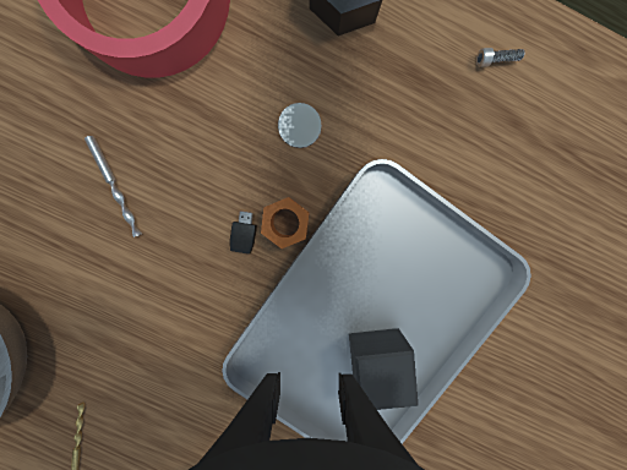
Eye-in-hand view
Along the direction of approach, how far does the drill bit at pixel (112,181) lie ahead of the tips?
around 7.3 cm

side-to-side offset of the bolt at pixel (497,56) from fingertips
10.4 cm to the right

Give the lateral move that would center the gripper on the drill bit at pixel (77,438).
15.1 cm to the left

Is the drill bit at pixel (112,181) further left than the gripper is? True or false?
true

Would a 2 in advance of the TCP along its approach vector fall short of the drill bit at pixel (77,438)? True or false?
true

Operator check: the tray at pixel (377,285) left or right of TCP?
right

